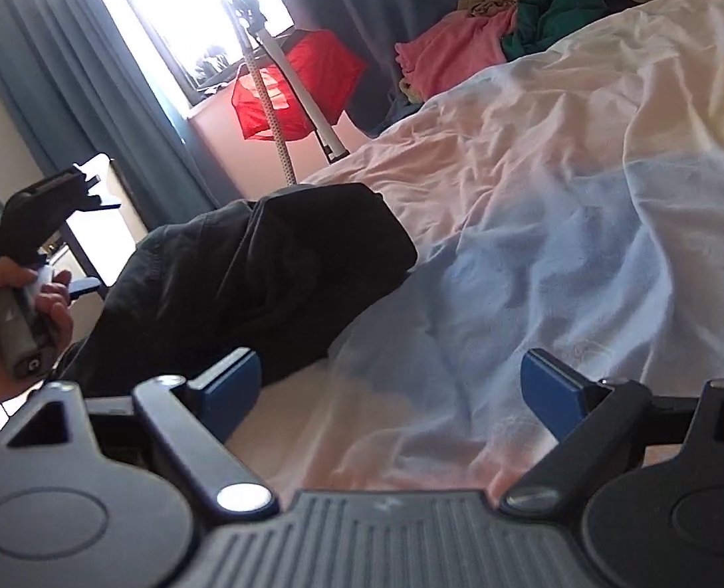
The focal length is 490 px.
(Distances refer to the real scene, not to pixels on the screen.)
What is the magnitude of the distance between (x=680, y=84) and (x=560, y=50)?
0.276 m

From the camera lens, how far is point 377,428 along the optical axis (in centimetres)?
30.8

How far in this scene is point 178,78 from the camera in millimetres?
1943

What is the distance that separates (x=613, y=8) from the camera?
3.434 ft

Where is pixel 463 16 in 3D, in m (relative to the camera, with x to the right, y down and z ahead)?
(0.344, -0.951, 1.495)

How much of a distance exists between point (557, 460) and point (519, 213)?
0.370 metres

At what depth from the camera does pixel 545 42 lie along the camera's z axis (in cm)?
113.1

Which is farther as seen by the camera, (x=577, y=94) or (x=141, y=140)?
(x=141, y=140)

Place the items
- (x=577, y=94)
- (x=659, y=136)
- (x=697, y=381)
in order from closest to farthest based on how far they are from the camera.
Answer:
(x=697, y=381) < (x=659, y=136) < (x=577, y=94)

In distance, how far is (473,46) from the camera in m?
1.366

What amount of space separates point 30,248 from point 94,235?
1276 millimetres

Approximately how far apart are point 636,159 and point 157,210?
203.4 cm

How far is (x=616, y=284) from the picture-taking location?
281 millimetres

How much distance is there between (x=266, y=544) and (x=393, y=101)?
176.5 cm

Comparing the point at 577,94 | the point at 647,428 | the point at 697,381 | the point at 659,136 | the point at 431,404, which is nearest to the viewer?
the point at 647,428

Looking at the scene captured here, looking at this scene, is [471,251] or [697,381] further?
[471,251]

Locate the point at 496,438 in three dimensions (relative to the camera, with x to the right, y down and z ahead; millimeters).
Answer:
(71, 79, 253)

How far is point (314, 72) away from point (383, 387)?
1270 millimetres

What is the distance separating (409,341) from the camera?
0.360 m

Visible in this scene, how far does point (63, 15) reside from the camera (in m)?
1.592

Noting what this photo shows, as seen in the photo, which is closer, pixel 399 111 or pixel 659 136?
pixel 659 136

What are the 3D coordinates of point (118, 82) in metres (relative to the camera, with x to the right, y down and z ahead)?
(-1.027, -0.846, 1.745)

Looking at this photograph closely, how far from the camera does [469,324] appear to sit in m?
0.342
